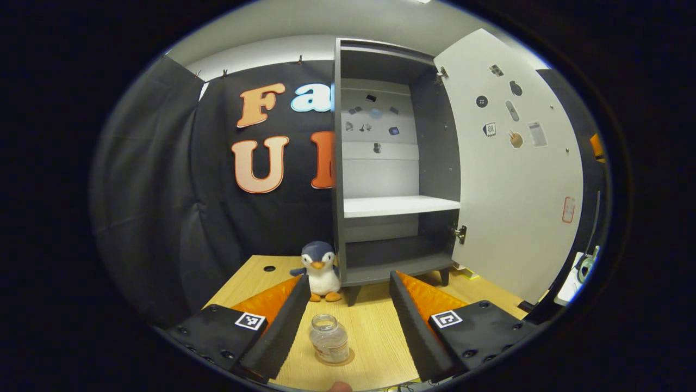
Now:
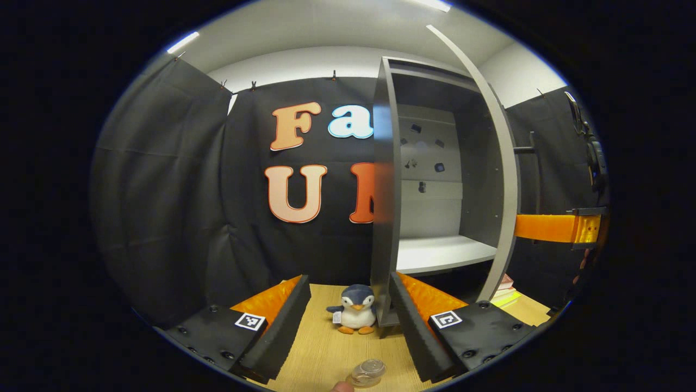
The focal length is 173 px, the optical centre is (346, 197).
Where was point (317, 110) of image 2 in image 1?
[282, 89]
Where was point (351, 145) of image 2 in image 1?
[312, 117]
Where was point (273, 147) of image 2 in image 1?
[239, 124]
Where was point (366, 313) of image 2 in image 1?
[328, 274]
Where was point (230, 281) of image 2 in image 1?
[203, 260]
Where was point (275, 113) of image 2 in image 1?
[242, 95]
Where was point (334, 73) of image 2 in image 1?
[300, 57]
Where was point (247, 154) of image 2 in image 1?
[215, 133]
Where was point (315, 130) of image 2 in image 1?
[279, 107]
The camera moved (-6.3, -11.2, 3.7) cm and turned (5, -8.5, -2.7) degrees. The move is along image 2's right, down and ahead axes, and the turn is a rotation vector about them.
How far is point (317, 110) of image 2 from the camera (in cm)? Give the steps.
Same point in image 1: (282, 89)
Lens distortion: too large to triangulate
Depth by eye ≈ 84.5 cm
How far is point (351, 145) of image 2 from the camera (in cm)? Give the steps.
Same point in image 1: (312, 117)
Lens distortion: too large to triangulate
Depth by eye ≈ 82.5 cm
